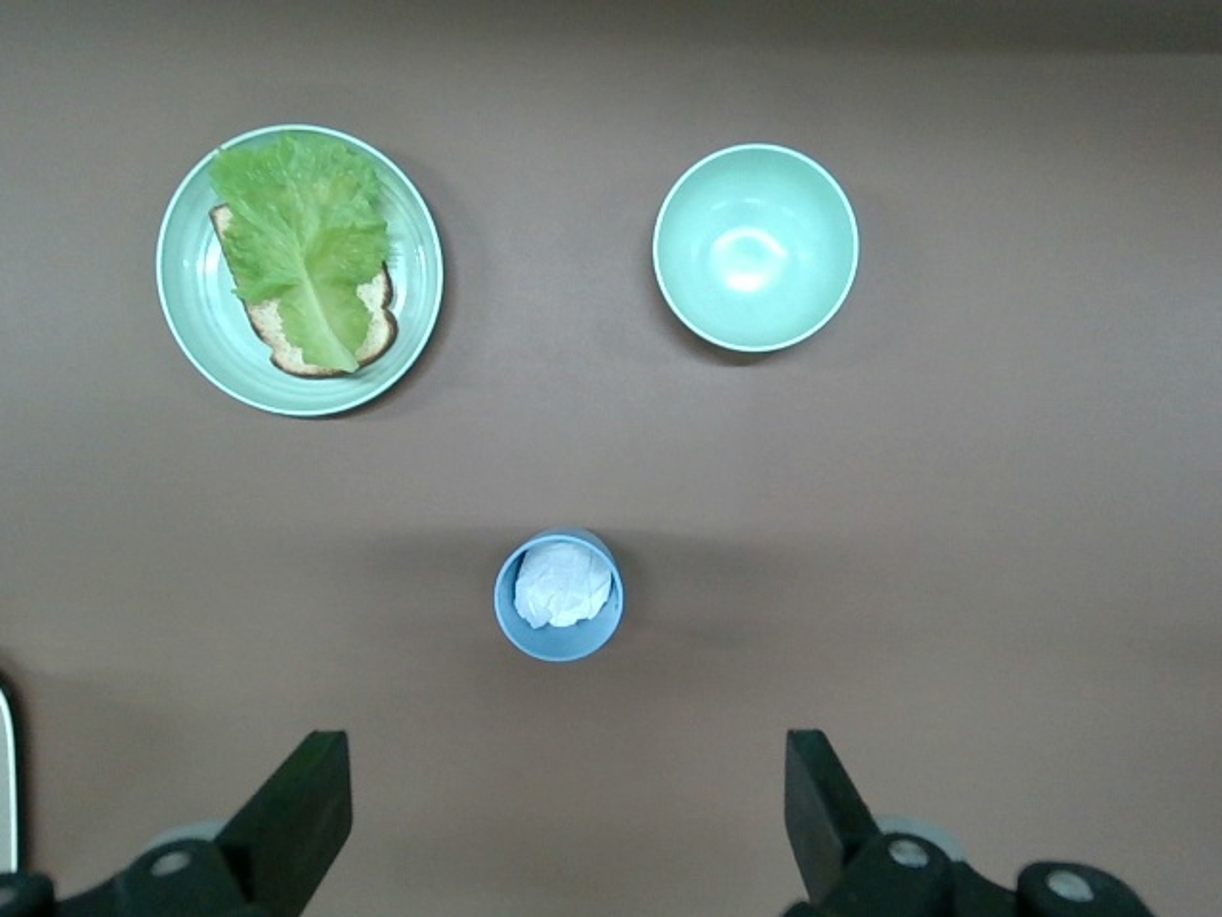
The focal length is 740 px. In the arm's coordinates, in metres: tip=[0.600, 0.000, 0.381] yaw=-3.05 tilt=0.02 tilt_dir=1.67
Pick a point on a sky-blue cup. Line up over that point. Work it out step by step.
Sky-blue cup: pixel (554, 644)
Spot straight below the gripper: (603, 494)
Gap right in the picture ≈ -0.033 m
Gap up in the picture ≈ -0.087 m
Picture right, in the arm's axes = (cos(yaw), sin(yaw)) = (cos(-3.05), sin(-3.05)) = (-0.996, -0.091)
Picture up, in the arm's axes = (-sin(yaw), cos(yaw)) = (0.091, -0.996)
Move = gap right * picture right + gap up * picture up = -0.033 * (-0.996, -0.091) + (-0.087) * (0.091, -0.996) = (0.025, 0.090) m
Target = tip + move = (0.600, 0.000) + (0.025, 0.090) = (0.625, 0.090) m
Distance to move = sqrt(0.025^2 + 0.090^2) = 0.093 m
Lined up before the move (within 0.02 m)? 0.093 >= 0.02, so no
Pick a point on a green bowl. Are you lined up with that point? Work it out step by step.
Green bowl: pixel (757, 228)
Spot straight below the gripper: (603, 494)
Gap right in the picture ≈ 0.113 m
Gap up in the picture ≈ 0.190 m
Picture right, in the arm's axes = (cos(yaw), sin(yaw)) = (cos(-3.05), sin(-3.05)) = (-0.996, -0.091)
Picture up, in the arm's axes = (-sin(yaw), cos(yaw)) = (0.091, -0.996)
Move = gap right * picture right + gap up * picture up = 0.113 * (-0.996, -0.091) + 0.190 * (0.091, -0.996) = (-0.095, -0.200) m
Target = tip + move = (0.600, 0.000) + (-0.095, -0.200) = (0.505, -0.200) m
Distance to move = sqrt((-0.095)^2 + (-0.200)^2) = 0.221 m
Lined up (within 0.02 m)? 0.221 >= 0.02, so no
